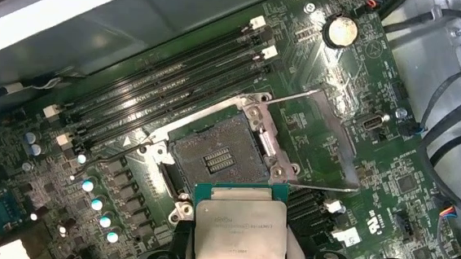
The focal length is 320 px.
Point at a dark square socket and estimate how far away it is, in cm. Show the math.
Position in the image: (218, 153)
Edges: (183, 175), (256, 145)
Span in the image = √((256 − 183)² + (175 − 145)²) = 79 px
True span ≈ 5.7 cm
Depth = focal length × true span / span in the image = 320 × 5.7 / 79 = 23.1 cm
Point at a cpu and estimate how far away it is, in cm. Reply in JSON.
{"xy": [240, 235], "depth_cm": 15.1}
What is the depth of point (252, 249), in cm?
15.1
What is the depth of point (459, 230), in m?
0.252
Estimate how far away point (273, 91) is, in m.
0.231
